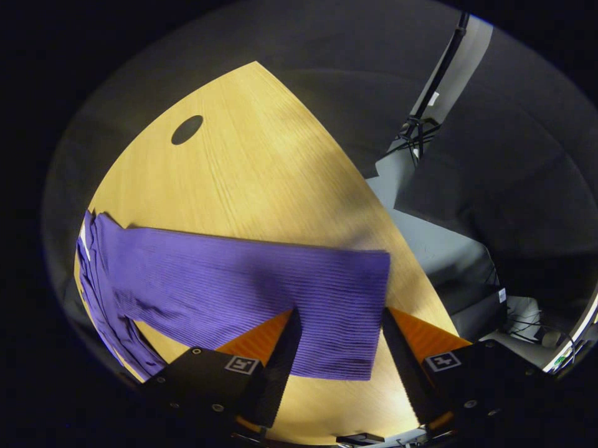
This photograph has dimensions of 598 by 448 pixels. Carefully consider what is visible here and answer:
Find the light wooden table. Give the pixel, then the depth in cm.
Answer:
(260, 168), 17.6 cm

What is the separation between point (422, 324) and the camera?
0.310 feet

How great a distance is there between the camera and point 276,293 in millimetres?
150

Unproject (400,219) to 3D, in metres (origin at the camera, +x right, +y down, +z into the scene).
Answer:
(0.540, -0.028, 0.978)

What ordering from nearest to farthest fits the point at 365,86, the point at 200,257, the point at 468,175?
the point at 200,257 < the point at 365,86 < the point at 468,175

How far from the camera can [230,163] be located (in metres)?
0.19

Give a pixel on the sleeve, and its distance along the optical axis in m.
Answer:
(260, 285), 0.153 m

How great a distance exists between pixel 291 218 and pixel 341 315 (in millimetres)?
95

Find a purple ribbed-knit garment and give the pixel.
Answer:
[229,280]

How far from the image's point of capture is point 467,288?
472mm

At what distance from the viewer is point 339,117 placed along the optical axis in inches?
18.87

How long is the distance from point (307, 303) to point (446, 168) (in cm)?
69.0

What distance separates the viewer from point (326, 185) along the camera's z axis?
16.1cm

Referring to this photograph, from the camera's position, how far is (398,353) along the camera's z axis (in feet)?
0.27

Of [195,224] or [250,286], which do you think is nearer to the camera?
[250,286]

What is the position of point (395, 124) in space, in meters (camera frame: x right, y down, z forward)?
(0.286, -0.364, 0.503)

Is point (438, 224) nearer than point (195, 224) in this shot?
No

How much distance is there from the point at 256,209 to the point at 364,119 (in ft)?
1.68

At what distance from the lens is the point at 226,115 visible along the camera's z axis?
205 millimetres

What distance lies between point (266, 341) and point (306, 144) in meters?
0.18
